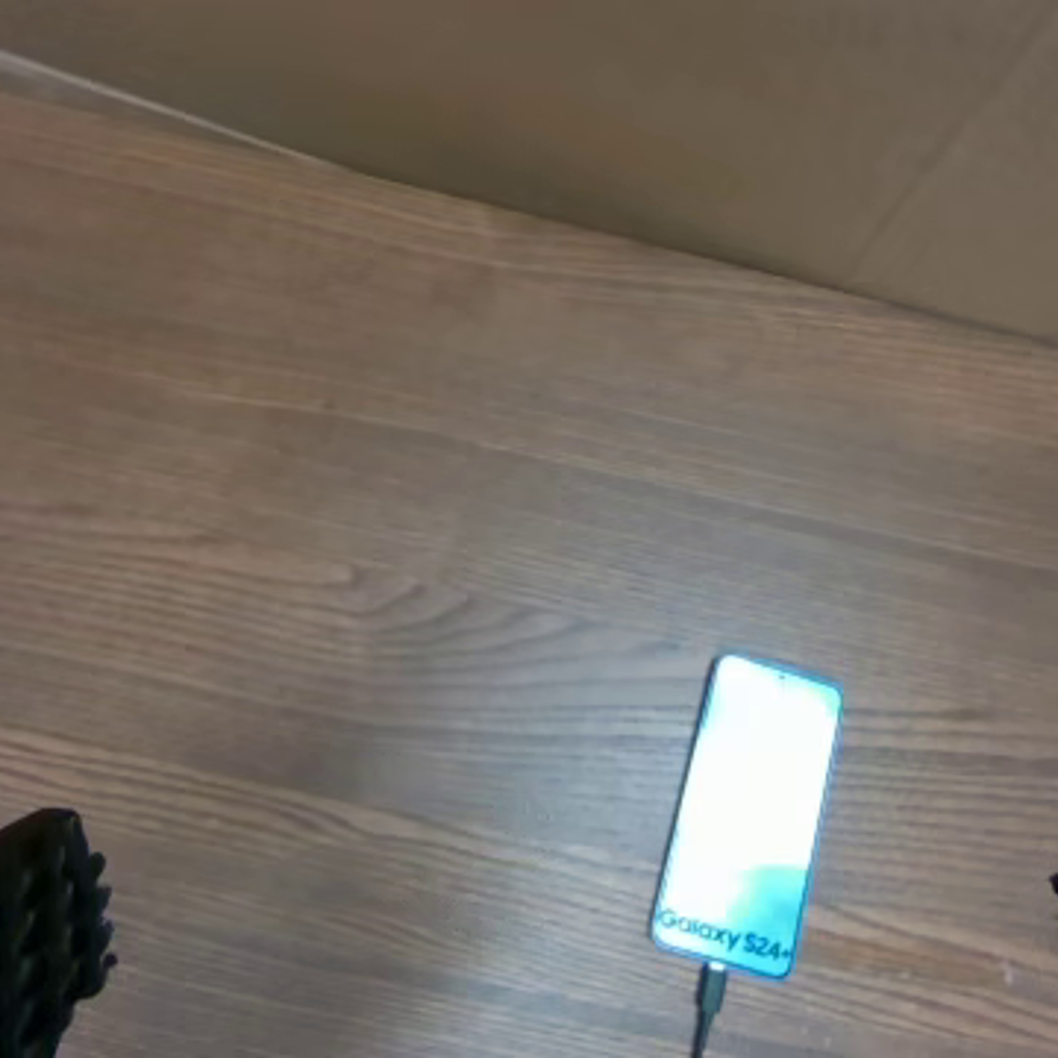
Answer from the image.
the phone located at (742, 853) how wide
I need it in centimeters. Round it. 8 cm.
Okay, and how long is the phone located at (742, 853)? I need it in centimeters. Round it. 16 cm.
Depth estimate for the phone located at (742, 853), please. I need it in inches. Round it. 20 in.
